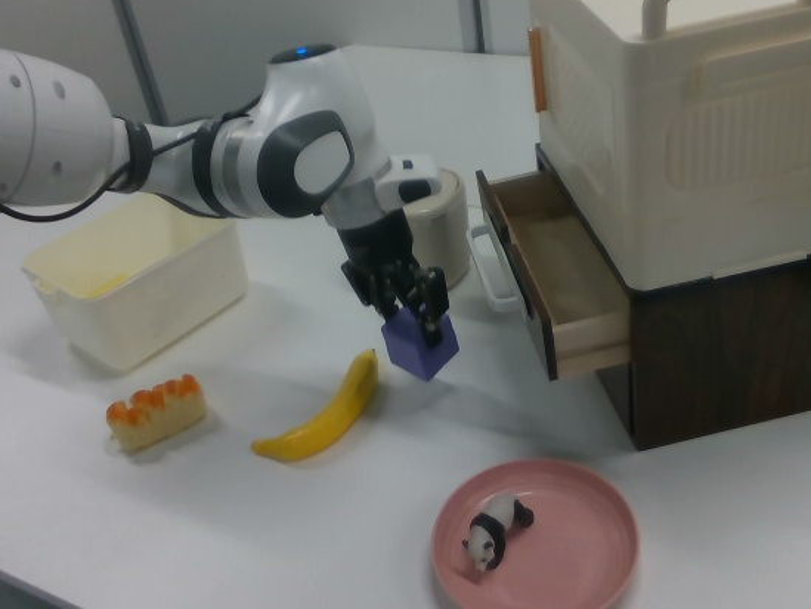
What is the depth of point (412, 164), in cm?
92.4
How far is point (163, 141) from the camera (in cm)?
83.0
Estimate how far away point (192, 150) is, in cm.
83.8
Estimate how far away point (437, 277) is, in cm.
94.6
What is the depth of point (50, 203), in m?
0.645
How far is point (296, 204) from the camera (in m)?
0.810
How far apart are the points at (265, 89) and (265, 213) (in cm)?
11.7
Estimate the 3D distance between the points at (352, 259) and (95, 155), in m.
0.352
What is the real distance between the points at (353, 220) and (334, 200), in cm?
2.9
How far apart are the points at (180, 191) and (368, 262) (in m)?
0.203
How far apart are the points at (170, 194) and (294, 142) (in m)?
0.145
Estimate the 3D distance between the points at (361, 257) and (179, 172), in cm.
20.4
